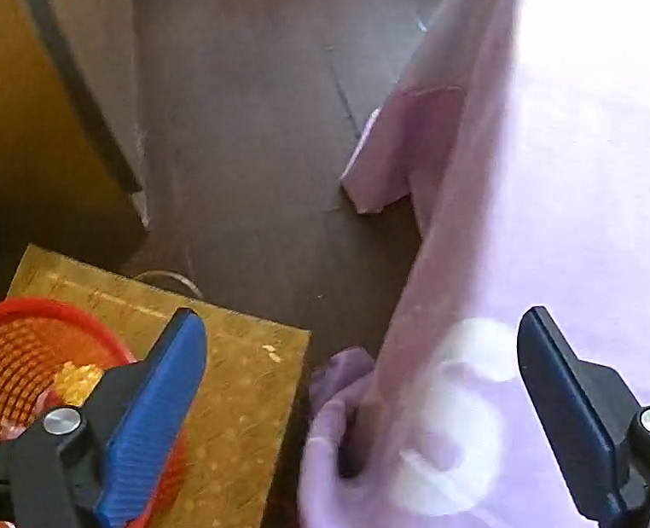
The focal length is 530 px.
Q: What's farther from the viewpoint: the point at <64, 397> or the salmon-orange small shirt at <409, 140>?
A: Not in this picture.
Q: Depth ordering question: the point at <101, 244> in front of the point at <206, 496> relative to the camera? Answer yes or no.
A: No.
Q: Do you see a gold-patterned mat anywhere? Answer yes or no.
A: Yes.
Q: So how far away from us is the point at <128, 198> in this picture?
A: 64.5 centimetres.
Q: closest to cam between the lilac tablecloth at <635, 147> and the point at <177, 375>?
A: The point at <177, 375>.
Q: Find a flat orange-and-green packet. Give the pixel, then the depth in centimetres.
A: Flat orange-and-green packet not found.
